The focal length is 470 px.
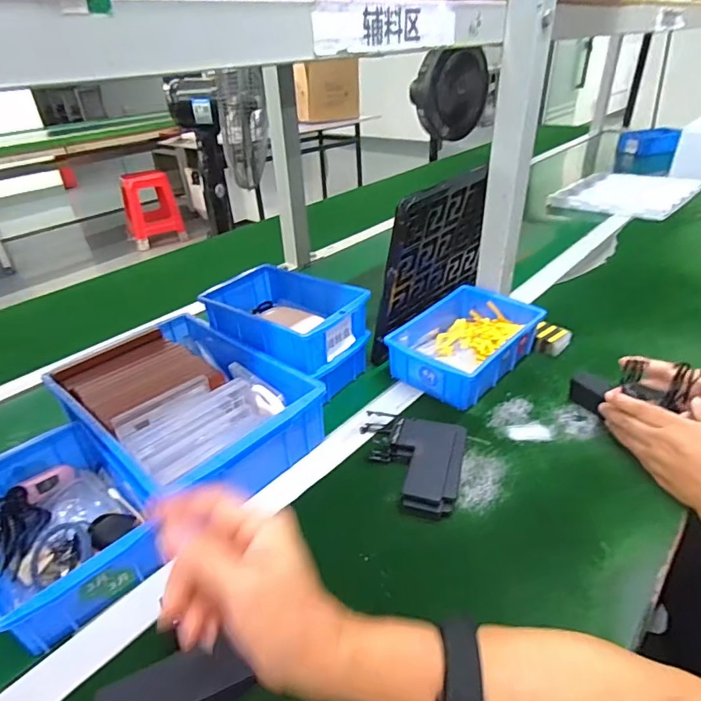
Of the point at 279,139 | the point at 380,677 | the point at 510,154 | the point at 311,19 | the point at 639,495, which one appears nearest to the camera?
the point at 380,677

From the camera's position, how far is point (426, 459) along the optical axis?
50.0 cm

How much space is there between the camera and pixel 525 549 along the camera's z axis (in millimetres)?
425

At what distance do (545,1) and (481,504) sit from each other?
54.6 cm

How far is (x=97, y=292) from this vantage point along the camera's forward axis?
41.73 inches

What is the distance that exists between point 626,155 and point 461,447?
1887 millimetres

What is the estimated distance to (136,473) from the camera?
0.43 meters

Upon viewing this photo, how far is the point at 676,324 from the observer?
768mm

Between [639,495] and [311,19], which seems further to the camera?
[639,495]

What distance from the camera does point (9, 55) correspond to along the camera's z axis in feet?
0.83

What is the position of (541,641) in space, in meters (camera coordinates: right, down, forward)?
(0.114, 0.175, 0.283)

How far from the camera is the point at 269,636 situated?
9.59 inches

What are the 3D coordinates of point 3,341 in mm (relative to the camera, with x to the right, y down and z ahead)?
(-670, -15, 900)

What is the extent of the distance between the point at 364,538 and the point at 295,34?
426mm

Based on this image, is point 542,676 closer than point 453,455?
Yes

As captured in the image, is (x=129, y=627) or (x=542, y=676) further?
(x=129, y=627)

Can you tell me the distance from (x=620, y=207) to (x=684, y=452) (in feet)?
3.20

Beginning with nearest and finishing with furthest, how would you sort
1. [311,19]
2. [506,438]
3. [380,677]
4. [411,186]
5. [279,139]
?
1. [380,677]
2. [311,19]
3. [506,438]
4. [279,139]
5. [411,186]

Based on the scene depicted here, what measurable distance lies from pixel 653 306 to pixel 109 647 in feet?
2.92

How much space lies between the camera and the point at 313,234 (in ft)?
4.25

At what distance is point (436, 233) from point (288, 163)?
1.337 ft

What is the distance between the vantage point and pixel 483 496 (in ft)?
1.58

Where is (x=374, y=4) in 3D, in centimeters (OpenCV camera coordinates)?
(2.0, -28.9, 40.4)
